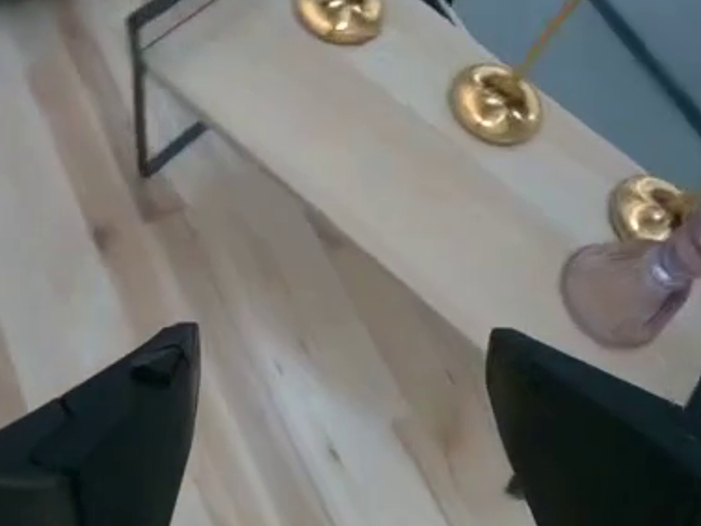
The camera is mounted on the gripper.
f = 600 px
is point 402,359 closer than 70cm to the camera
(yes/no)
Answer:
Yes
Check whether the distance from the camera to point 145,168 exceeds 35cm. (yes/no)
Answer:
Yes
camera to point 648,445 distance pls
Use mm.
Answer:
70mm or so.
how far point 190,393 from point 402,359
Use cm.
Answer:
Around 42.4cm, point to point.
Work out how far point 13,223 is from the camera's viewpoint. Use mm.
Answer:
About 470mm from the camera.
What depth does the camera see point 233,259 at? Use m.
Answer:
Around 0.506m.
